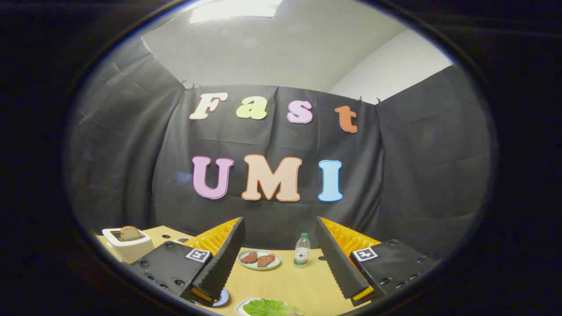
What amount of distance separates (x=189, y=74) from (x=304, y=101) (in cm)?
217.4

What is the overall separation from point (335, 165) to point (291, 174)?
30.0cm

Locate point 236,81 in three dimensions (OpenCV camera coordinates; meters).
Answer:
(-0.807, -1.561, 1.937)

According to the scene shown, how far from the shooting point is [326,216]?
851 mm

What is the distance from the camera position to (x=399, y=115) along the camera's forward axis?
757 mm

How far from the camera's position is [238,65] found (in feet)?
5.203

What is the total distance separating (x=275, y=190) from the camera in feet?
2.847

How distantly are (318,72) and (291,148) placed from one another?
5.887 ft

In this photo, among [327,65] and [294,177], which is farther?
[327,65]

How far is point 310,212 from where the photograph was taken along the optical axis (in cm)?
85.1

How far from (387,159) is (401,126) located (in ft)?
1.000

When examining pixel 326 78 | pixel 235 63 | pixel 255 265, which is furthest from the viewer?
pixel 326 78

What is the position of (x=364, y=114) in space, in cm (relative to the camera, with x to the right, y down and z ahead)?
(66.9, -47.4, 101.3)

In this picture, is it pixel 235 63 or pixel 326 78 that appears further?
pixel 326 78

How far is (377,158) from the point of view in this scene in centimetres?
93.6

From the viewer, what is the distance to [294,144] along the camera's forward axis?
3.047 ft

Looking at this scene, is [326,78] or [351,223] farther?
[326,78]

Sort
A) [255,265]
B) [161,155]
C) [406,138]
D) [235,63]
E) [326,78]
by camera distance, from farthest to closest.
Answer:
[326,78] → [235,63] → [161,155] → [406,138] → [255,265]

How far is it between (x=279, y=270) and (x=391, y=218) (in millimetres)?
795

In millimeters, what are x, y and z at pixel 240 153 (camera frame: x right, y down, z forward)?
(-287, -72, 897)

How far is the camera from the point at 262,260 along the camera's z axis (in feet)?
1.721

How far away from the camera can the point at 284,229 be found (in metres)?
0.819

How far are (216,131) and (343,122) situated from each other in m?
0.932
